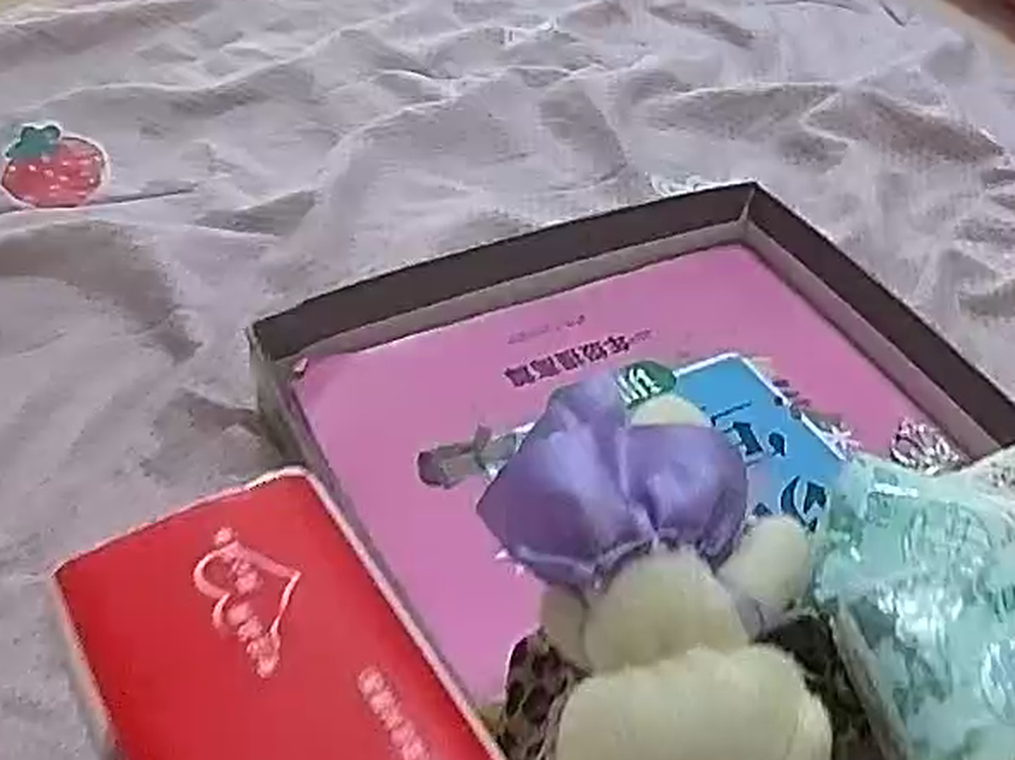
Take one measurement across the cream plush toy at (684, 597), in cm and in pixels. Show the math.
Physical span ≈ 6.4 cm
Edges: (543, 627), (807, 571)
Apparent span = √((807 − 543)² + (627 − 571)²) = 270 px
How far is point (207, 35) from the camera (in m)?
0.554
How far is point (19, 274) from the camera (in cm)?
41.6
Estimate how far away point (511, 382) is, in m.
0.382
